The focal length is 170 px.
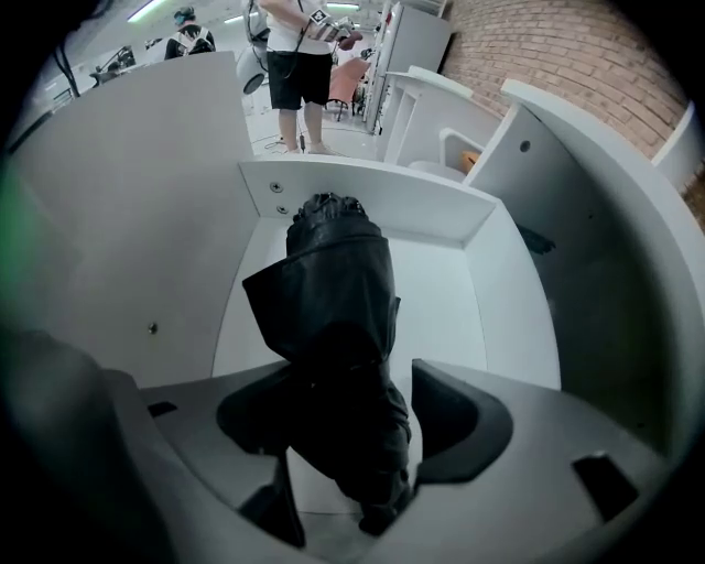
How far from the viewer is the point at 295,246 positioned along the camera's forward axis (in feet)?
0.355

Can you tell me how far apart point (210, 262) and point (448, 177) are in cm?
72.8

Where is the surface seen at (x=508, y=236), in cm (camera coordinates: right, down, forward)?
(16.3, -4.8, 13.9)

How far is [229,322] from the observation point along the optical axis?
136 millimetres

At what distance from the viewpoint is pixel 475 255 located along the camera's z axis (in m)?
0.189

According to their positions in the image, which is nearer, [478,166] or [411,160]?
[478,166]

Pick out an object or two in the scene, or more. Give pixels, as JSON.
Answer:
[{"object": "open drawer", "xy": [513, 310]}, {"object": "umbrella", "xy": [335, 297]}]

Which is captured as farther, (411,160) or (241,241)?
(411,160)

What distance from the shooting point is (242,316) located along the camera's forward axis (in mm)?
140

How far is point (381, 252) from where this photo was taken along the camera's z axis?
0.109 meters

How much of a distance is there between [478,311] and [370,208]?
0.175 meters

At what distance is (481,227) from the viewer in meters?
0.177

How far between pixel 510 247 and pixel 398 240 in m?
0.128

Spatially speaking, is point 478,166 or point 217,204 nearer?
point 217,204

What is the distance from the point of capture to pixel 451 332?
0.161 meters

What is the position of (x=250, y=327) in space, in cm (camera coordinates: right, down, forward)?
(-9.8, 4.3, 13.8)

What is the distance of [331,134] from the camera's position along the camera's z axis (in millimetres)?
1434

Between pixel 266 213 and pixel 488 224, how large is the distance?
272 mm
